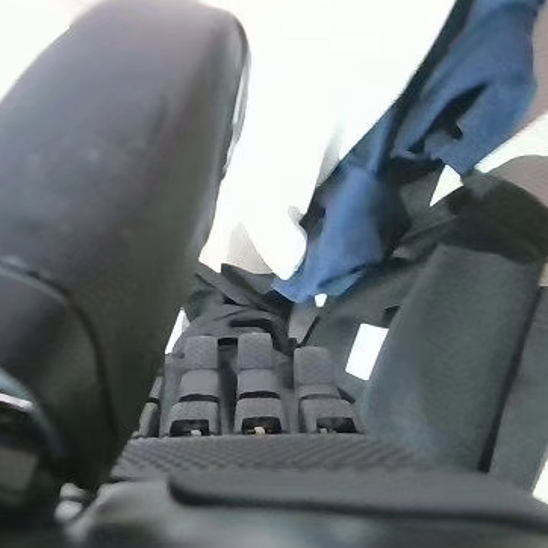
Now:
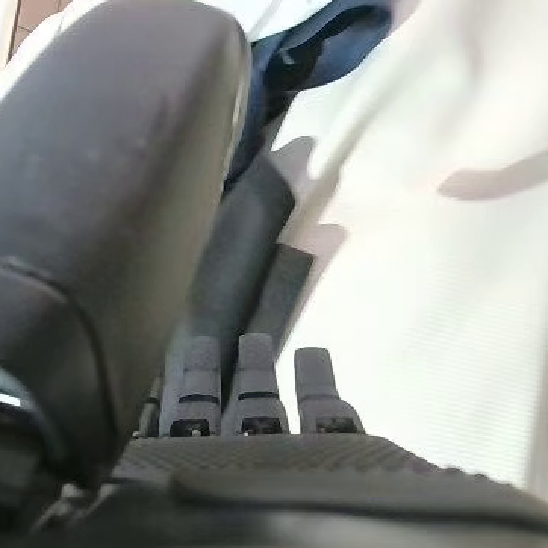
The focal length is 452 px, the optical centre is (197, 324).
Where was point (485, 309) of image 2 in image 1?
out of view
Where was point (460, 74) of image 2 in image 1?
out of view
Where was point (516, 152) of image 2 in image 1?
out of view
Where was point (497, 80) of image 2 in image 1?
out of view
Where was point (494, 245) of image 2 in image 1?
out of view
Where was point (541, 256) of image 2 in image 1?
out of view
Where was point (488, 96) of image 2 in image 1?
out of view
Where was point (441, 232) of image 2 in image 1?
out of view
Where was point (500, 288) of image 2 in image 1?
out of view
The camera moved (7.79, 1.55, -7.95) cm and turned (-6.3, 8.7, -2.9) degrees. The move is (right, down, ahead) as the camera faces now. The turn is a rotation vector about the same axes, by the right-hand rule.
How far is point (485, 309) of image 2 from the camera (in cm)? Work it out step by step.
Same point in image 1: out of view, so can't triangulate
Estimated depth ≈ 32.0 cm
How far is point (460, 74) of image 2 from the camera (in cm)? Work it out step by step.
Same point in image 1: out of view, so can't triangulate
Estimated depth ≈ 33.6 cm
